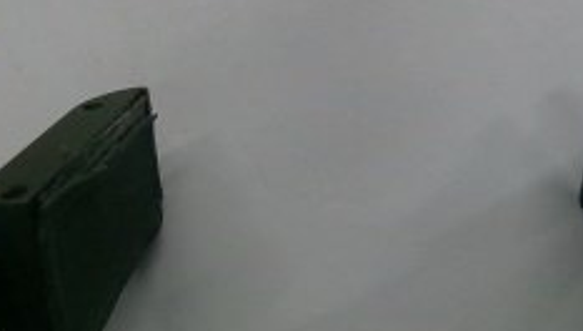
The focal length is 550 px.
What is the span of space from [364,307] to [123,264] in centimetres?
4.2

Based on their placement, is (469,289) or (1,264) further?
(469,289)

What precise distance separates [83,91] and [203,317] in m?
0.054

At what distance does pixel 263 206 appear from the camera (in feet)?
0.346

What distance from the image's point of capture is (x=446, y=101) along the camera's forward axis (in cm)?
11.1

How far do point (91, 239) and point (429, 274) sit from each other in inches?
2.28

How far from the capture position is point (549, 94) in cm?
11.0

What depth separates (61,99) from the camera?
118 mm

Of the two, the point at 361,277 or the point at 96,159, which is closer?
the point at 96,159

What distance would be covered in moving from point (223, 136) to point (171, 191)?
0.049ft

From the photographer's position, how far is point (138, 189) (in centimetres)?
8.7

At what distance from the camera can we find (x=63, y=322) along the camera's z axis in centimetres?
6.7

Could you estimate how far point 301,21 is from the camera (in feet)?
0.397

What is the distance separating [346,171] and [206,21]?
1.88 inches

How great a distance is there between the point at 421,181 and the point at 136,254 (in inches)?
2.11

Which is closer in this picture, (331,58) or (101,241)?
(101,241)

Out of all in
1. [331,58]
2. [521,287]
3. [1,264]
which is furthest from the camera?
[331,58]

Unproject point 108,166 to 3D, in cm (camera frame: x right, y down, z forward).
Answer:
(-2.5, 0.0, 7.7)

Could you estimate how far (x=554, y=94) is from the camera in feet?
0.362

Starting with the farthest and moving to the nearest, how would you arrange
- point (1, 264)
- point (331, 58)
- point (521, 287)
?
point (331, 58)
point (521, 287)
point (1, 264)

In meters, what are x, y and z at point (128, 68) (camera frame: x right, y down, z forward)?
(-0.035, -0.021, 0.119)

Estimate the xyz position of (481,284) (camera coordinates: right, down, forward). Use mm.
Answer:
(34, 21, 97)

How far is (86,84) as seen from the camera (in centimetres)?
11.8
